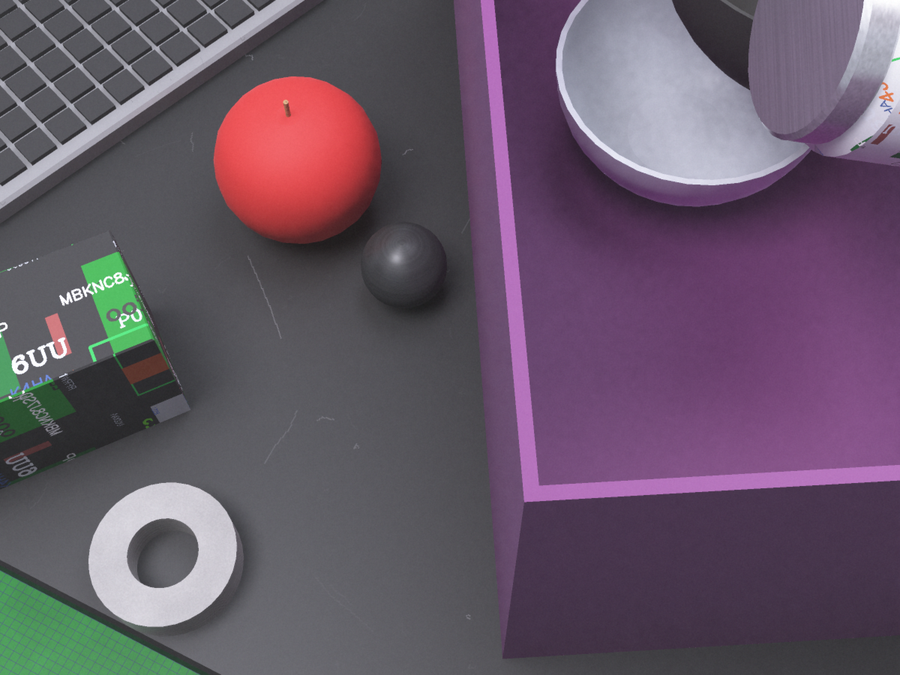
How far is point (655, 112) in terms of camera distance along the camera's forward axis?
66.4cm

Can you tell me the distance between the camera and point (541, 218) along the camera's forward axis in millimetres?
640

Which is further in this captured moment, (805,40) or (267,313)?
(267,313)

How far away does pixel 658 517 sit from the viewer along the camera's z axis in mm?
366

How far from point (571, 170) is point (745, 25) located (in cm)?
16.4

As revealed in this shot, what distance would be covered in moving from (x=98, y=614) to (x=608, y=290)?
29.0cm

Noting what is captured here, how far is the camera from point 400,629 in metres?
0.550

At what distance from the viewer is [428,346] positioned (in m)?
0.612

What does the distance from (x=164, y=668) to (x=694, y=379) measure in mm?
833

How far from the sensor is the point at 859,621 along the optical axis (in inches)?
20.29

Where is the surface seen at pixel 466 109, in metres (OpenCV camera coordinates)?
(0.008, -0.112, 0.603)

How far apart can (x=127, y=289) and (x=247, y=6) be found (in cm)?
22.4

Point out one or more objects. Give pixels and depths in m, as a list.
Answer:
- bowl [662, 108]: 0.665 m

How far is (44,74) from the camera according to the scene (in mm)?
668

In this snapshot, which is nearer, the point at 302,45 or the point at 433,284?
the point at 433,284

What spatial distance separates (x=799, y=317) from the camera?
2.011 ft

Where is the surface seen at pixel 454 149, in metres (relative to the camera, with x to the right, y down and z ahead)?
(0.002, -0.102, 0.663)
